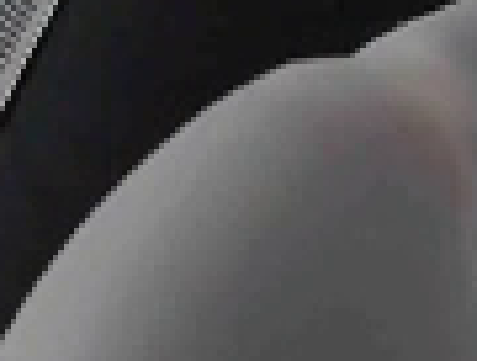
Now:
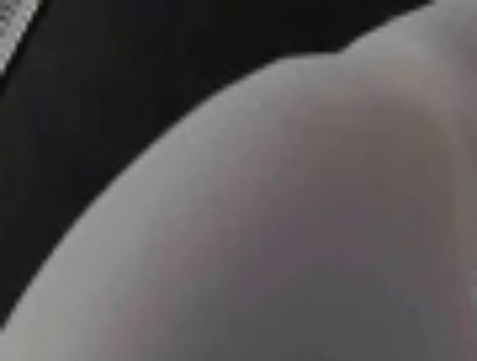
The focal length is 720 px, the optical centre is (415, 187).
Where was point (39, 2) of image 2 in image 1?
[29, 55]
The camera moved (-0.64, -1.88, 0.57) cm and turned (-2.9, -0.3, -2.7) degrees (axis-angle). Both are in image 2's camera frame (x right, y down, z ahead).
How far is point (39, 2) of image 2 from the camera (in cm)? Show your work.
Match in image 1: (29, 55)
Lens distortion: too large to triangulate
Estimated depth ≈ 124.4 cm
